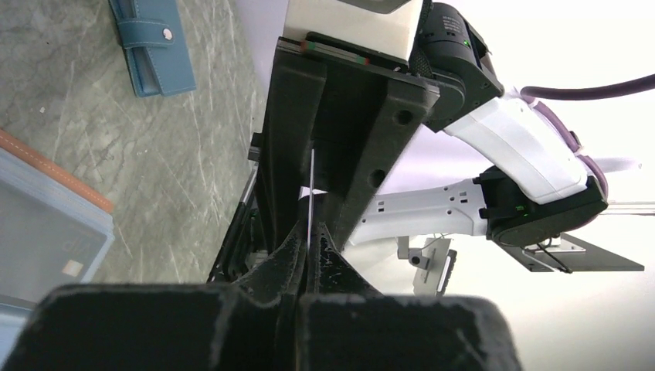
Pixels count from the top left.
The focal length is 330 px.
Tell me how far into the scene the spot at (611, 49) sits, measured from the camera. 55.1 centimetres
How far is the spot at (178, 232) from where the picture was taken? 35.3 centimetres
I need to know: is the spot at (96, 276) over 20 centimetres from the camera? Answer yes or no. yes
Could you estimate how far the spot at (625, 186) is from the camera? 71.5 centimetres
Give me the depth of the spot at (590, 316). 111.3 centimetres
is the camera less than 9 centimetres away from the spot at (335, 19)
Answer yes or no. no
